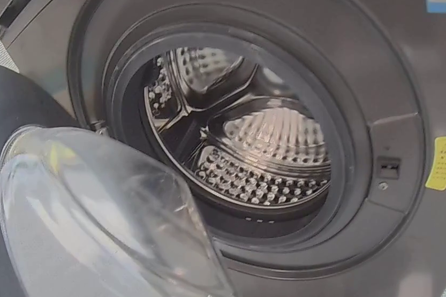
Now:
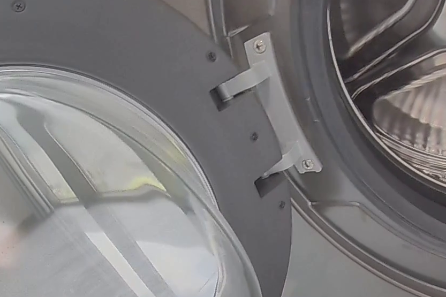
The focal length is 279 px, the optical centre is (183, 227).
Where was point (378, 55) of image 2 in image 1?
[227, 93]
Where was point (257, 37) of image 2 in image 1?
[101, 131]
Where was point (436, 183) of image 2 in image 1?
[219, 198]
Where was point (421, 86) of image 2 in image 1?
[253, 117]
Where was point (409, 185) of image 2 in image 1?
[199, 199]
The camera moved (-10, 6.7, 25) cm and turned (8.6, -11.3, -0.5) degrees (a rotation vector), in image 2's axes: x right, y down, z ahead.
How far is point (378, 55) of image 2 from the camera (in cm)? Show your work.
In image 1: (227, 93)
Lens distortion: too large to triangulate
Depth by eye: about 34.3 cm
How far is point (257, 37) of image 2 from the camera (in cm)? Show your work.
In image 1: (101, 131)
Lens distortion: too large to triangulate
Depth by eye: about 19.3 cm
